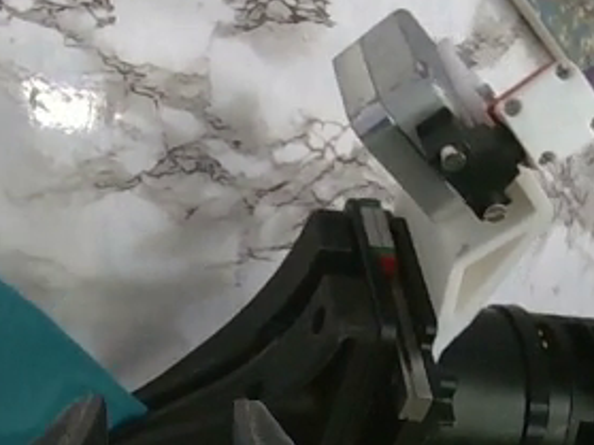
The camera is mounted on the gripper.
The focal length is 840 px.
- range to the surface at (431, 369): 219 millimetres
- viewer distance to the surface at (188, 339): 337 millimetres
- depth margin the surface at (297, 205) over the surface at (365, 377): 158 millimetres
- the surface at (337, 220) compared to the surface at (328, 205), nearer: the surface at (337, 220)
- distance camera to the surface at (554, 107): 201 millimetres
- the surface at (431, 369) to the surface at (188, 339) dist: 143 millimetres
